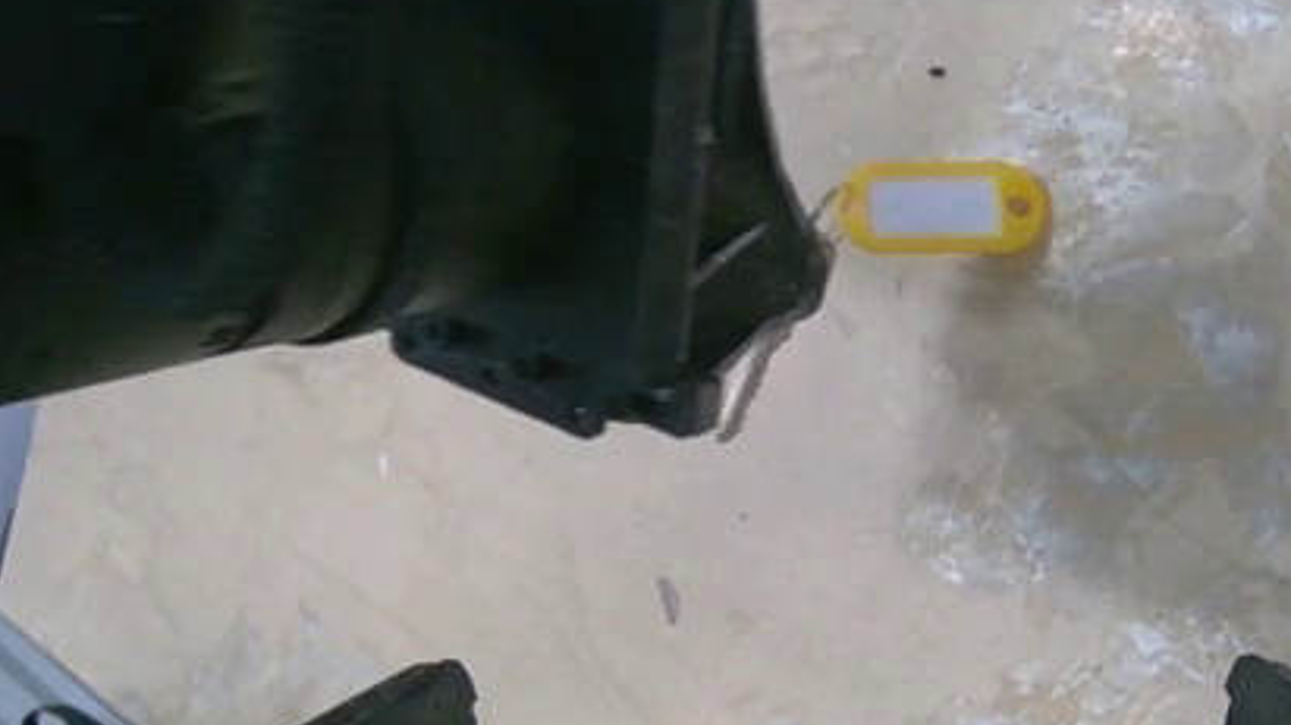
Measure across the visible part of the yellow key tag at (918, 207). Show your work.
True size ≈ 4.9 cm
Edge pixels: (840, 207), (1047, 207)
Size in the image = 1047 − 840 = 207 px
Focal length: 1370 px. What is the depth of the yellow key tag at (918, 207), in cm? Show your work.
Distance from the camera = focal length × true size ÷ size in the image = 1370 × 4.9 ÷ 207 = 32.4 cm
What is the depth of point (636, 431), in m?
0.39
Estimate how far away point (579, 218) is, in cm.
20.0
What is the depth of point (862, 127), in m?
0.35
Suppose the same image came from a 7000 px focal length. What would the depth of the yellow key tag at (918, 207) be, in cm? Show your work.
Distance from the camera = focal length × true size ÷ size in the image = 7000 × 4.9 ÷ 207 = 165.7 cm
